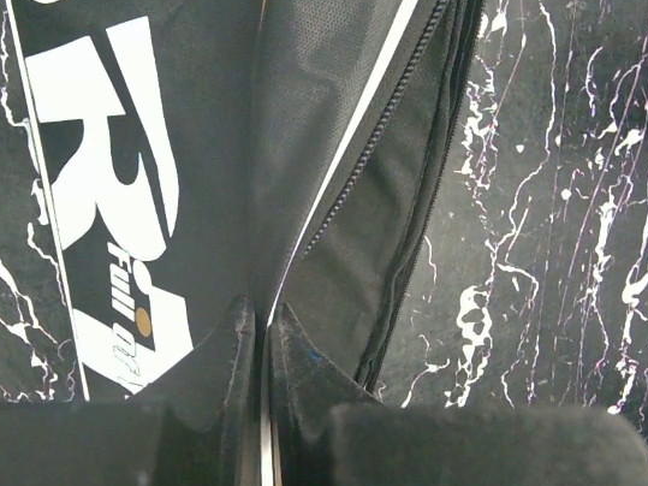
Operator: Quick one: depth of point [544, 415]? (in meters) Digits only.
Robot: 0.035
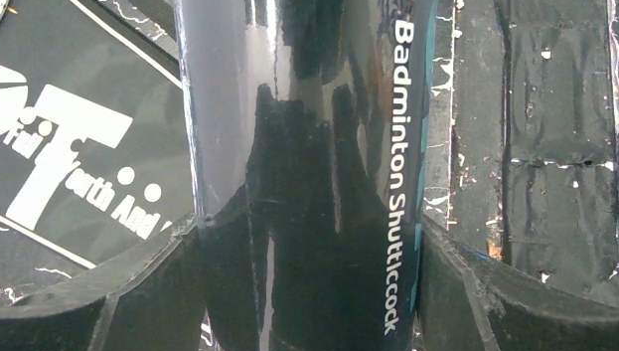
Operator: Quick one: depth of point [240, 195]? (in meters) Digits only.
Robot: 0.101
